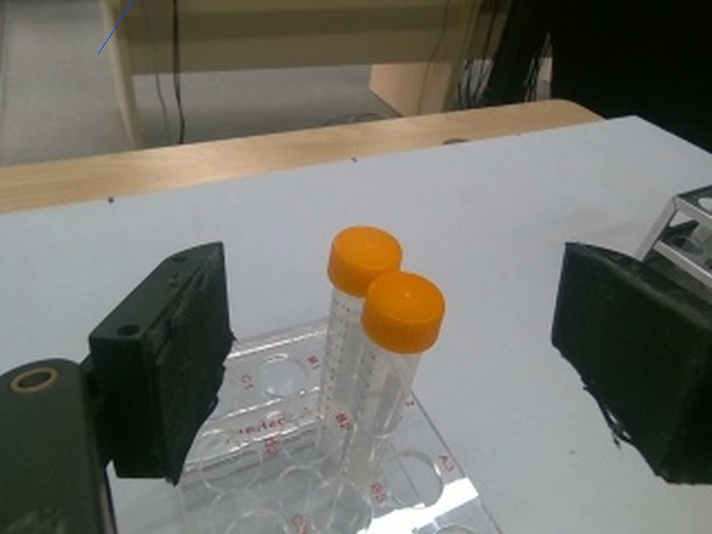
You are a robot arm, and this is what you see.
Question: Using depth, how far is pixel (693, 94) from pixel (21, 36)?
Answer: 114 inches

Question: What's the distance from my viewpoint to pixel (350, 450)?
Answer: 6 inches

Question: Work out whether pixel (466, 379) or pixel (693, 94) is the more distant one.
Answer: pixel (693, 94)

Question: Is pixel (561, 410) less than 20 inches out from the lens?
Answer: yes

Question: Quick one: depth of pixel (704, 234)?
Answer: 12 inches

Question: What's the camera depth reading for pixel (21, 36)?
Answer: 94 inches

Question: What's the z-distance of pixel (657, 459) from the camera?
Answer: 3 inches

